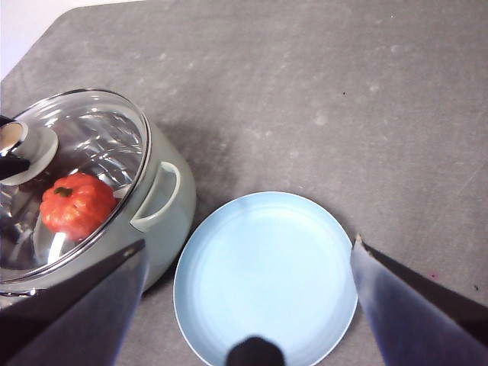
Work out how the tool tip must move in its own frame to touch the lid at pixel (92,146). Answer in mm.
Left by 207 mm, down by 48 mm and forward by 327 mm.
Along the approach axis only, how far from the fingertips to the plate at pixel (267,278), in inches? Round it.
8 in.
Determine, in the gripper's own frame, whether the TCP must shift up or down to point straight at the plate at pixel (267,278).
Down.
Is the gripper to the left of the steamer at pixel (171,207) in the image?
No.
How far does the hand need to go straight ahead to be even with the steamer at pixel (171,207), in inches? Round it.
7 in.
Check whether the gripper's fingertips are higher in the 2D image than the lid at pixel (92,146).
No.
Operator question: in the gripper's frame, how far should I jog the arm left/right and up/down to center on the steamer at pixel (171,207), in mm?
Left by 73 mm and down by 67 mm.
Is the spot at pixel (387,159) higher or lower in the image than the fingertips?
Higher.
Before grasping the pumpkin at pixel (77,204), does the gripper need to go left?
Yes.
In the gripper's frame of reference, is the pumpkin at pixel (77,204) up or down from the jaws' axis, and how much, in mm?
Down by 87 mm.
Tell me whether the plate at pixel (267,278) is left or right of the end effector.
Right.
